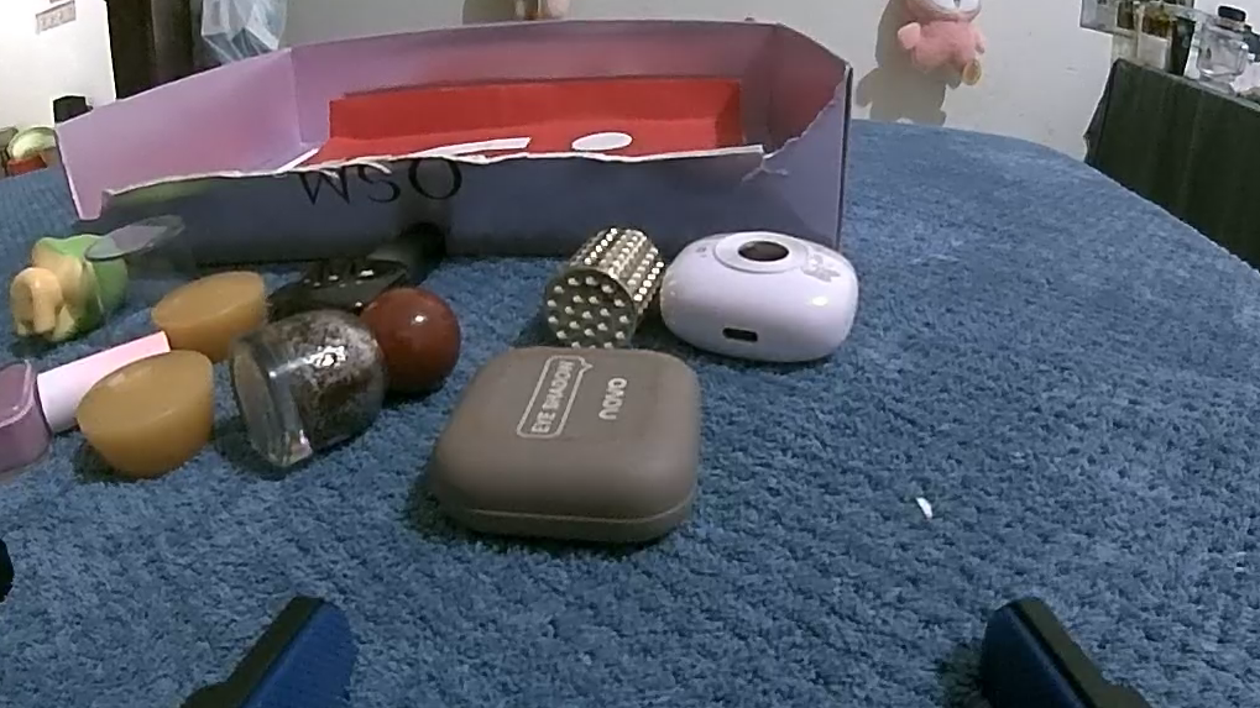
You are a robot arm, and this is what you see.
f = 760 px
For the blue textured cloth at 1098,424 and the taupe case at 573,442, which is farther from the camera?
the blue textured cloth

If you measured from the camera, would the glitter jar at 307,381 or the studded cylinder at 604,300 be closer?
Should be the glitter jar.

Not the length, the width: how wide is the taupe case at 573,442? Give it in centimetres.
Just about 4.7 centimetres.

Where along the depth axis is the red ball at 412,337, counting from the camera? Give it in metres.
I'd say 0.166 metres.

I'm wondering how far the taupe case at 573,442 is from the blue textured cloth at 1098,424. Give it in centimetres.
Roughly 12.9 centimetres in a straight line.

